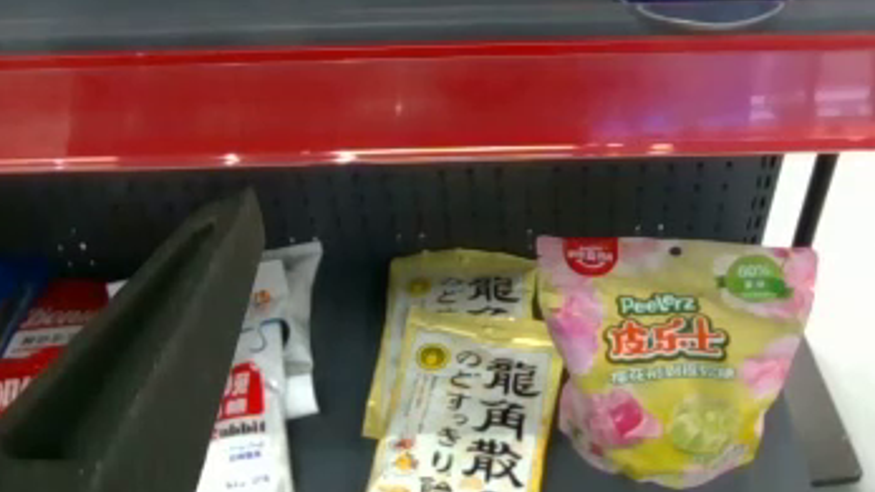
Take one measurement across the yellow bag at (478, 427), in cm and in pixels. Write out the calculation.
Physical size: about 12.1 cm
Opposite edges: (393, 414), (547, 439)
Size in the image = sqrt((547 - 393)^2 + (439 - 414)^2) = 156 px
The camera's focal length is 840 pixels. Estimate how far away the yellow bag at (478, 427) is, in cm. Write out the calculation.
Depth = focal length * physical size / size in the image = 840 * 12.1 / 156 = 65.2 cm
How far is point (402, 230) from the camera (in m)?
0.780
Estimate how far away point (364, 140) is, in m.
0.280
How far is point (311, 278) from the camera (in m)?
0.734
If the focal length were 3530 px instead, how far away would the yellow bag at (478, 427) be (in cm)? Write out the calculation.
Depth = focal length * physical size / size in the image = 3530 * 12.1 / 156 = 273.8 cm
